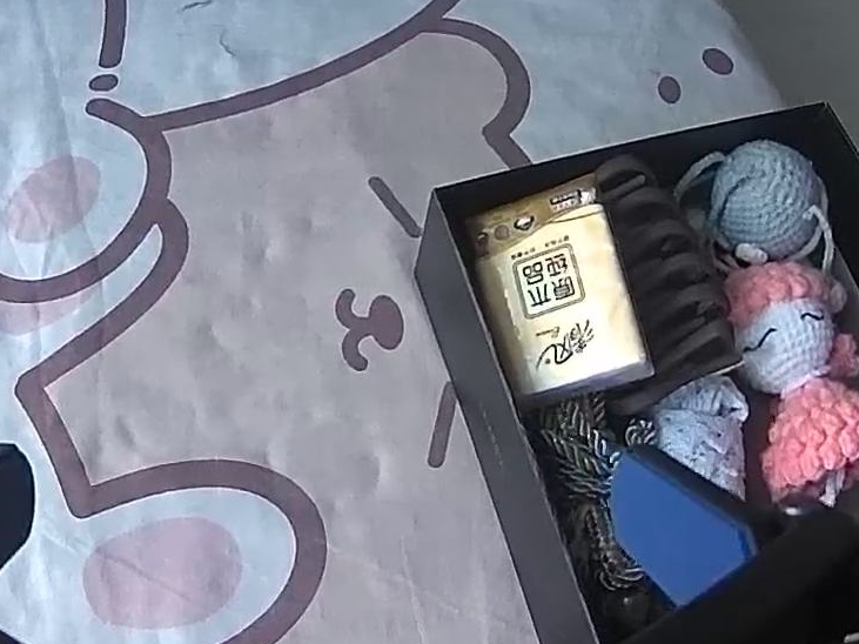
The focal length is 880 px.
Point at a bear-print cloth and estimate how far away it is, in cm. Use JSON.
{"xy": [60, 141], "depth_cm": 41.9}
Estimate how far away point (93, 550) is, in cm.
32.6
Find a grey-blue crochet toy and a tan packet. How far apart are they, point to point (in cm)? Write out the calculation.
Grey-blue crochet toy: pixel (765, 189), depth ≈ 33.4 cm
Tan packet: pixel (549, 274), depth ≈ 30.8 cm
Gap in the image plane ≈ 11.0 cm
Depth gap = 33.4 − 30.8 = 2.6 cm
Straight-line distance = √(gap in the image plane² + depth gap²) = √(11.0² + 2.6²) = 11.3 cm
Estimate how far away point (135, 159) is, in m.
0.41
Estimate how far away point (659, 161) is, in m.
0.35
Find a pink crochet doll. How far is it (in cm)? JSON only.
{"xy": [830, 433], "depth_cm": 29.0}
